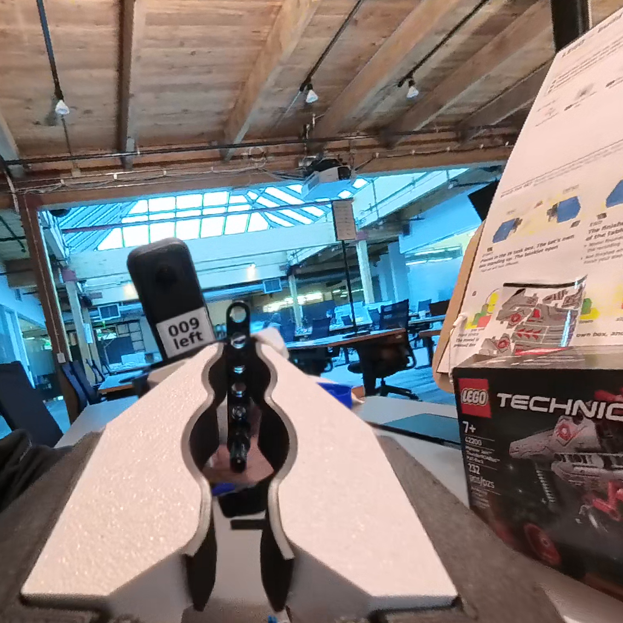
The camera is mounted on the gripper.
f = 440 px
Q: Report the depth value at the spot at pixel (352, 20). Reply in plain English.
A: Seen from the camera, the spot at pixel (352, 20) lies at a depth of 174.5 in.
Q: What distance separates the spot at pixel (172, 464) from the camera? Reply in plain English.
A: The spot at pixel (172, 464) is at a depth of 3.1 in.
Q: From the camera's viewpoint, is the spot at pixel (40, 546) closer in than the spot at pixel (413, 69)?
A: yes
